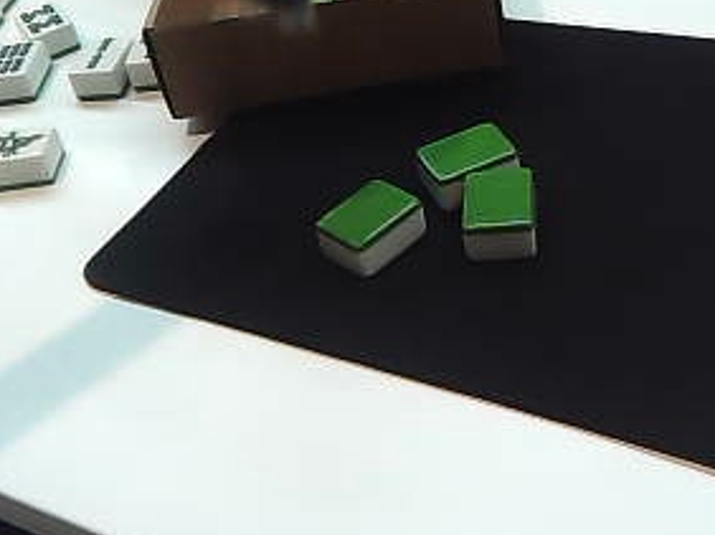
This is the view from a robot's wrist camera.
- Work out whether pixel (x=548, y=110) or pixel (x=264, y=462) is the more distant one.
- pixel (x=548, y=110)
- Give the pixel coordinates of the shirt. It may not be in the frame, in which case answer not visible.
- not visible
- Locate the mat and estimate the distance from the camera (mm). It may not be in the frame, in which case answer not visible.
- (x=650, y=237), 538 millimeters
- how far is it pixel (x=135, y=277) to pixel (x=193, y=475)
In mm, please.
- 138 millimeters
